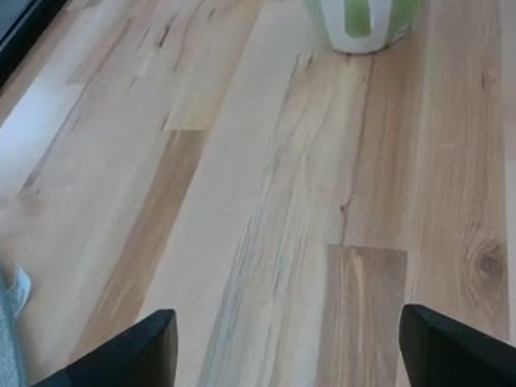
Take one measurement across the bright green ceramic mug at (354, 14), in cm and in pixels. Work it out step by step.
Real size ≈ 6.7 cm
Endpoints: (311, 14), (415, 14)
Apparent size = 415 - 311 = 104 px
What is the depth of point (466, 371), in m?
0.078
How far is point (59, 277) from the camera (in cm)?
27.9
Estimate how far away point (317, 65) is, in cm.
33.0
